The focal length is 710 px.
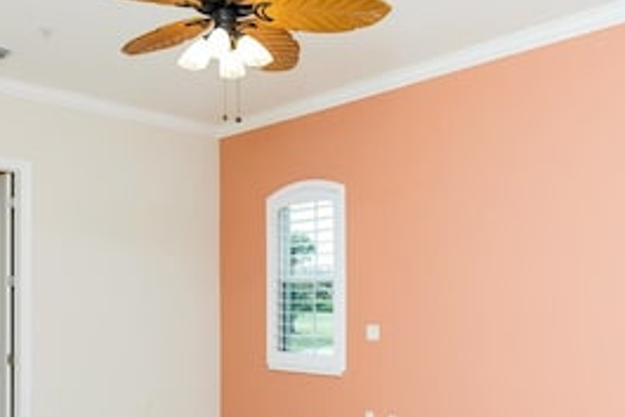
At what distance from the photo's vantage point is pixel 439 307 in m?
4.95

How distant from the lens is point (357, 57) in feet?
16.4

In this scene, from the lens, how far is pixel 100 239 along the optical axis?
5887mm

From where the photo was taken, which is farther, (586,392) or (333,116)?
(333,116)

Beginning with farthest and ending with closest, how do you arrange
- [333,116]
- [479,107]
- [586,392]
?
1. [333,116]
2. [479,107]
3. [586,392]

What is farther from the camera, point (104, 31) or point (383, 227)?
point (383, 227)

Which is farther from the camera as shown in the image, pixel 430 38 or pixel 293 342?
pixel 293 342

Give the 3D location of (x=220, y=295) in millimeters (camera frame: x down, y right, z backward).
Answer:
(848, -877, -6686)

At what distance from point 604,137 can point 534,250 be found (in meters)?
0.77

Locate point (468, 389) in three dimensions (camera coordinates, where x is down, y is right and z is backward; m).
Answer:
(1.23, 1.04, -4.71)

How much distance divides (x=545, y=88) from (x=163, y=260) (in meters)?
3.46

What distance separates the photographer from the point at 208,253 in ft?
21.9

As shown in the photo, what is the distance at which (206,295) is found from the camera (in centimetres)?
659

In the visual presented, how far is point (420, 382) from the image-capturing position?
4.98 m

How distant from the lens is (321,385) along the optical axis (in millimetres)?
5648

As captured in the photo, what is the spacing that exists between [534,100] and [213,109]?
2756 mm

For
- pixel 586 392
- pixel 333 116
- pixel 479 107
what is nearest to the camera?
pixel 586 392

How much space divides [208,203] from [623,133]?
148 inches

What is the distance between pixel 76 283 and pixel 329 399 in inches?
88.3

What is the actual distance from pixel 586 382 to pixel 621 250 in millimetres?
792

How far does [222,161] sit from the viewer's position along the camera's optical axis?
6838 millimetres

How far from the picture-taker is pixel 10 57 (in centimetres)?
491

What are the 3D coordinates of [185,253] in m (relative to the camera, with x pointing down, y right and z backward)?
(0.43, -1.17, -6.48)
